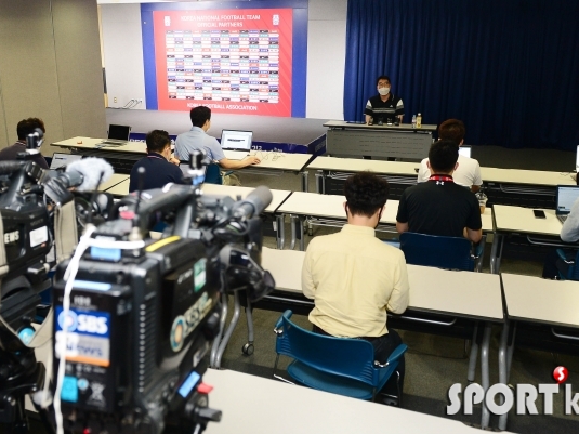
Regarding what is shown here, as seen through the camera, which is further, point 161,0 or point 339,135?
point 161,0

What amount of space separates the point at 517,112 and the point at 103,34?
25.2 feet

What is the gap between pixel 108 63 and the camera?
10.2 meters

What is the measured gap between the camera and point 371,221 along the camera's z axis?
2185mm

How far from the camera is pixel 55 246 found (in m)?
1.53

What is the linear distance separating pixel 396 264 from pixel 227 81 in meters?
7.95

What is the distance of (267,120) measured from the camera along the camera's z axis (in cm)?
945

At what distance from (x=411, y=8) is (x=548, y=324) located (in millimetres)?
7011

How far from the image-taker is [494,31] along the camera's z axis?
7.81 metres

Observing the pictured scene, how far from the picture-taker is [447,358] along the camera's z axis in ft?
10.2

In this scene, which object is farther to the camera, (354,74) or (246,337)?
(354,74)

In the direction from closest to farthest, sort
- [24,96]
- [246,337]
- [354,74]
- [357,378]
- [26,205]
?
[26,205]
[357,378]
[246,337]
[24,96]
[354,74]

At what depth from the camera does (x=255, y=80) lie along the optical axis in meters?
9.17

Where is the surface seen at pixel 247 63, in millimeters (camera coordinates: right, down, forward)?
(-743, -2703, 9102)

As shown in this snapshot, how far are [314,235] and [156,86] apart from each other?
6.01 metres

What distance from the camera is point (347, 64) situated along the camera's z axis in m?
8.51

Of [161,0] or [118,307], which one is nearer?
[118,307]

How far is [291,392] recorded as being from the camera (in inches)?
64.8

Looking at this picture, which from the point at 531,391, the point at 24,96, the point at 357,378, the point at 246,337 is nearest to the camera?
the point at 357,378

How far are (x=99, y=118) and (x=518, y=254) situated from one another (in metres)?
6.70

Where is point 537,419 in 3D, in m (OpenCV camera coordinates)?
(1.23, 1.01, 2.57)

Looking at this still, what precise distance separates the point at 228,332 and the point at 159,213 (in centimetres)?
196

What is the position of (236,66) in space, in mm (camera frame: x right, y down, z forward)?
(-944, -2675, 9204)
